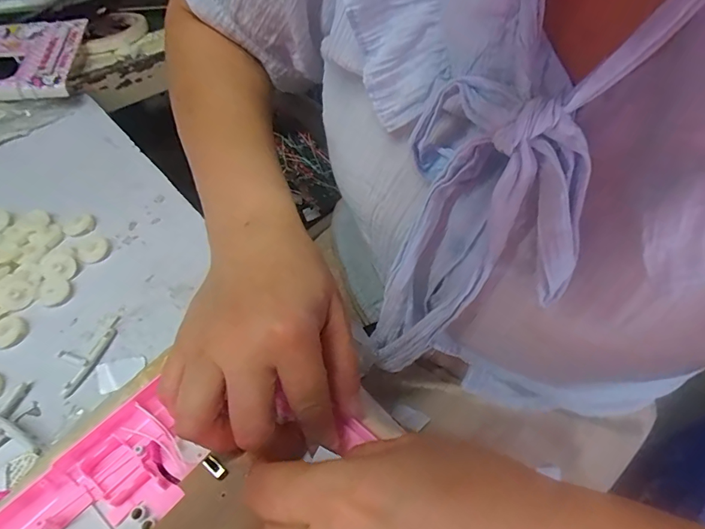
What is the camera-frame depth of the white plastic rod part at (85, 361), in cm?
30.5
